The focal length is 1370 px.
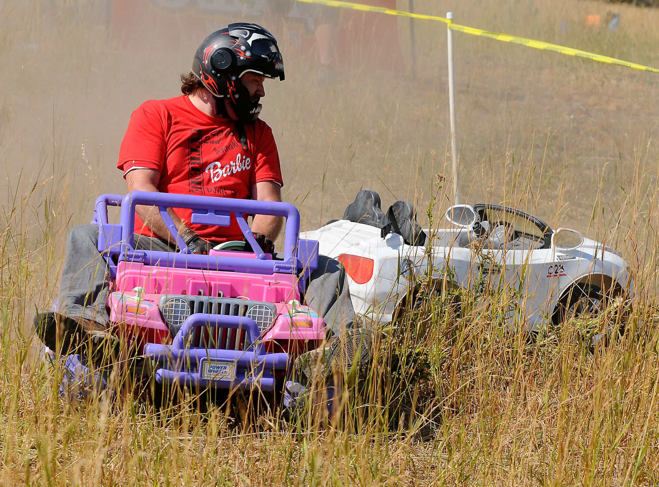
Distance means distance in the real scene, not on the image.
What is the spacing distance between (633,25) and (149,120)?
29.0 meters

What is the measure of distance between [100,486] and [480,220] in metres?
4.80

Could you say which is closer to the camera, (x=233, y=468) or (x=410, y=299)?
(x=233, y=468)

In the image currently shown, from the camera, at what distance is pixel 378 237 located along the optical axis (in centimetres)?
730

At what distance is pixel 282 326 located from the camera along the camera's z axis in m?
5.02

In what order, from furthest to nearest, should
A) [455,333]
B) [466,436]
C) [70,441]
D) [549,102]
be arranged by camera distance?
[549,102]
[455,333]
[466,436]
[70,441]

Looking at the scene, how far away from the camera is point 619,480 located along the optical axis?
15.8 feet

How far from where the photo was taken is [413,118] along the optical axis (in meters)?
20.2

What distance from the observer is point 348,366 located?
4.94 m

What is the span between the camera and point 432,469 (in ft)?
16.7

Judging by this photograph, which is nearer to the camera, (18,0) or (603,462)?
(603,462)

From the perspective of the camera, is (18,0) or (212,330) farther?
(18,0)

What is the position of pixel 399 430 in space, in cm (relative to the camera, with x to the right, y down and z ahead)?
(25, 66, 483)

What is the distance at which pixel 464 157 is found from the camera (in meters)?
19.6

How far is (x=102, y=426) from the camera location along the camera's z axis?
384 cm

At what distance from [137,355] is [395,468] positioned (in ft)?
3.34

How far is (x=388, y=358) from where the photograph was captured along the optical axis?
6.04m

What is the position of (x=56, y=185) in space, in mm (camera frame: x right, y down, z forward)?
(-2765, -585, 13828)

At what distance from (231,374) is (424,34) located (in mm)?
18371

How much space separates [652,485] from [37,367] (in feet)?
7.53

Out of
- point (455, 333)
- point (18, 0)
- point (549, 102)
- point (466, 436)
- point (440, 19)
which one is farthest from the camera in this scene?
point (549, 102)

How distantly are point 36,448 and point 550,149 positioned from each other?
16.8 m

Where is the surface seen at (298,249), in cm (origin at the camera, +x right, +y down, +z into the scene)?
(-13, 2, 594)
